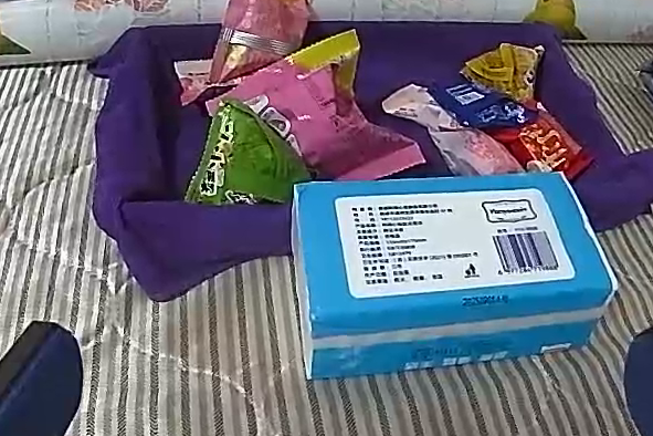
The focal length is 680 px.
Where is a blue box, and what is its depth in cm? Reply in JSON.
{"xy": [410, 271], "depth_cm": 31.7}
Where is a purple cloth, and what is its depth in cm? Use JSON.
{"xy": [171, 241], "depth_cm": 36.1}
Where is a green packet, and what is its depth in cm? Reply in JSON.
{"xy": [244, 166], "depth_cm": 35.8}
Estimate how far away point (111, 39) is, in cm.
50.9
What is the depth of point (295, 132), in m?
0.405
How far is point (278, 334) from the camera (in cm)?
35.1
